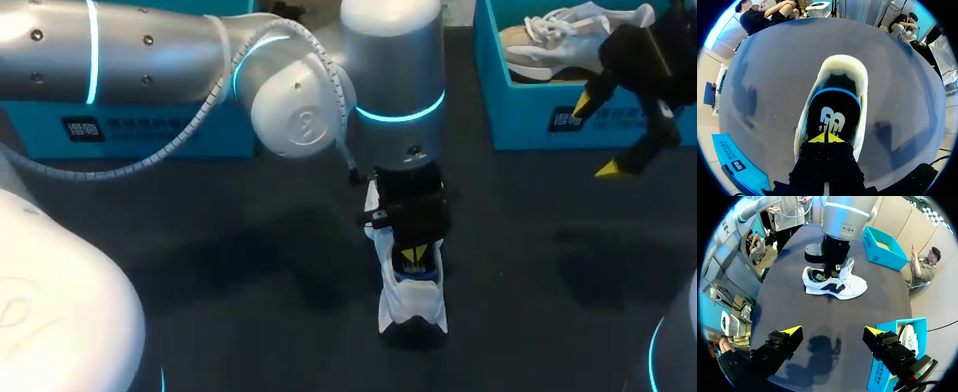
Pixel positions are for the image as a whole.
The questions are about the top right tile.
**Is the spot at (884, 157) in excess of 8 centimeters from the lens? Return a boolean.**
true

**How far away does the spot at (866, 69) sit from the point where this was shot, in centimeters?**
18.4 centimeters

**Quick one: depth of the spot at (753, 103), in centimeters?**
19.8 centimeters

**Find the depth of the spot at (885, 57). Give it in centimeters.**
18.6 centimeters

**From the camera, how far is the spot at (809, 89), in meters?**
0.187 meters

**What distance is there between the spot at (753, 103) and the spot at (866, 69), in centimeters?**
33.7 centimeters

